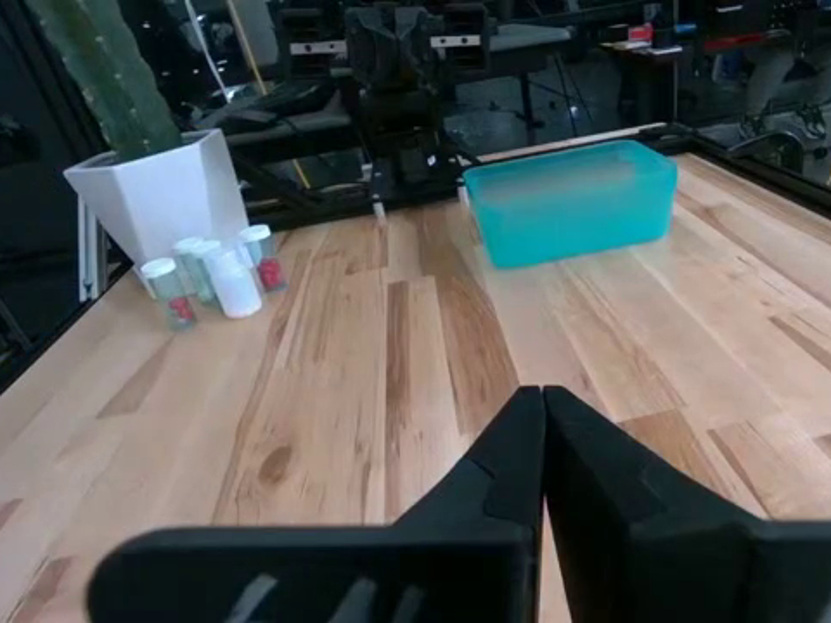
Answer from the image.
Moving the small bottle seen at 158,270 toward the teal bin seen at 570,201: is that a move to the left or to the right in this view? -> right
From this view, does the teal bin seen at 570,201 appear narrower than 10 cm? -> No.
